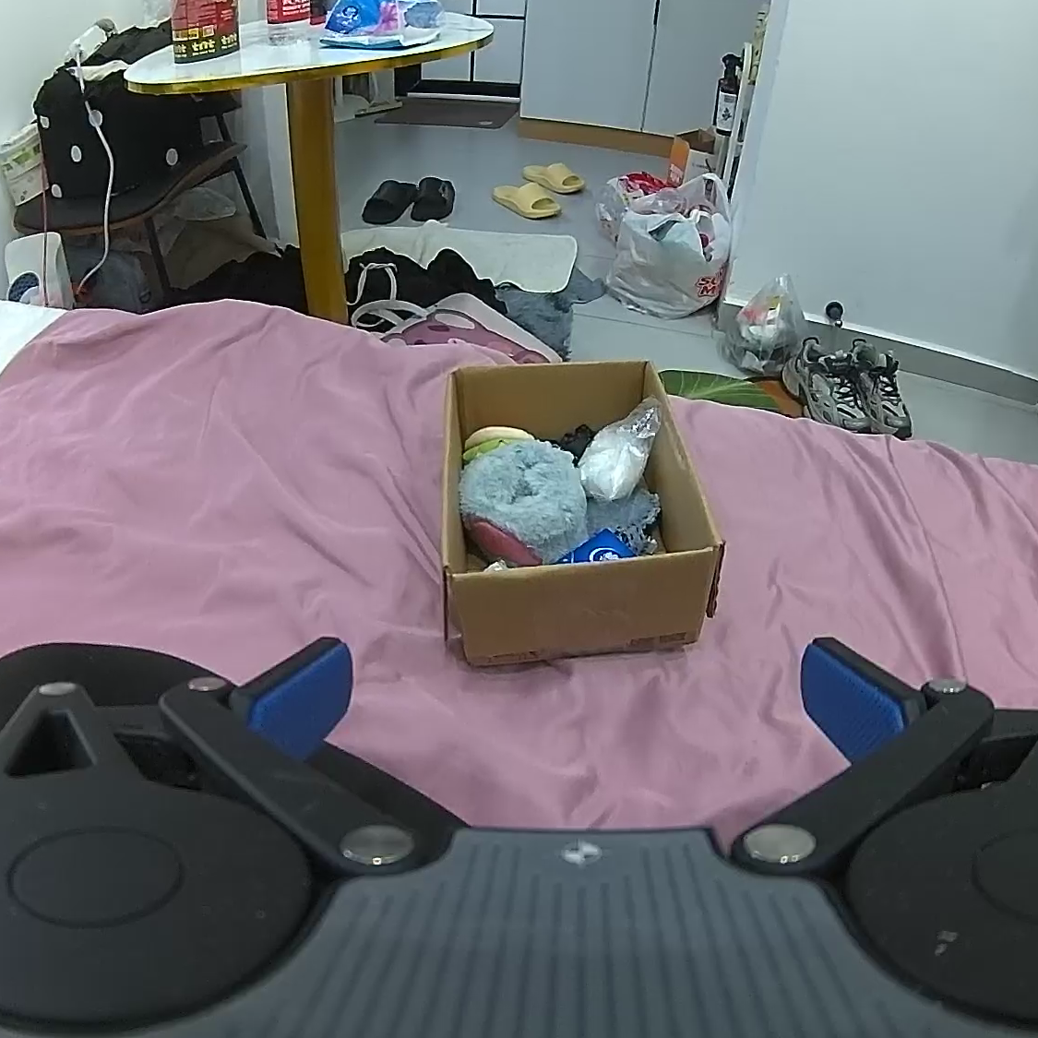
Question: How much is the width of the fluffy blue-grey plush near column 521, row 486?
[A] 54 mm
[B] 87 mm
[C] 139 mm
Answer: B

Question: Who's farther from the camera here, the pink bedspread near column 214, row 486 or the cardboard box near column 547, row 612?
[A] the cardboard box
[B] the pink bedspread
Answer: B

